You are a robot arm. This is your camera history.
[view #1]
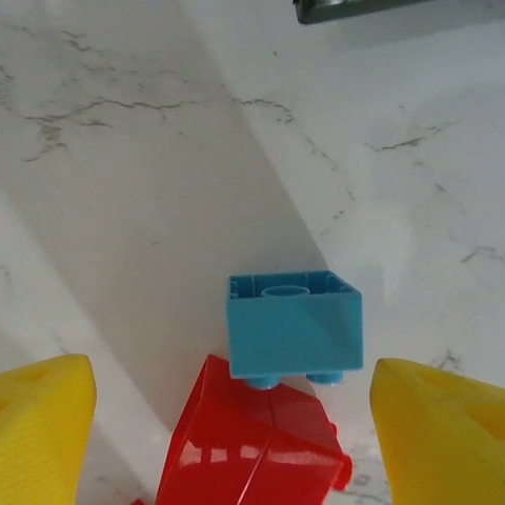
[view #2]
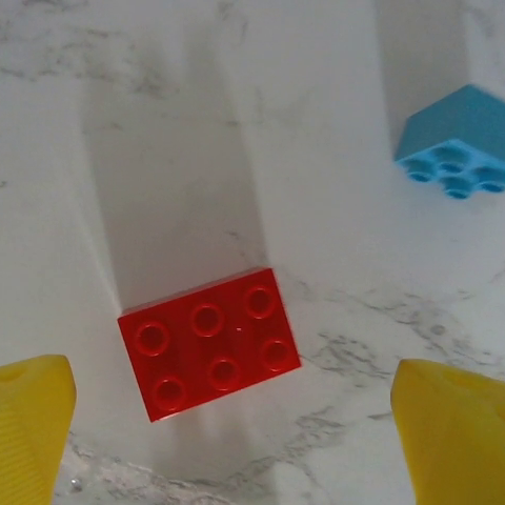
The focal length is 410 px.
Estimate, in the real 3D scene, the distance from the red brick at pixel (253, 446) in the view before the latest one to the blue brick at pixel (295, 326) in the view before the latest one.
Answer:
approximately 31 millimeters
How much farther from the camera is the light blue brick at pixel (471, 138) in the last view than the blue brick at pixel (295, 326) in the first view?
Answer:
26 millimeters
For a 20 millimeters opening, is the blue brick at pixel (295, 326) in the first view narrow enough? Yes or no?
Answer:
no
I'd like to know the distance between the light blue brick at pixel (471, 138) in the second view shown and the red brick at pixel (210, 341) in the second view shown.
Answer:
approximately 98 millimeters
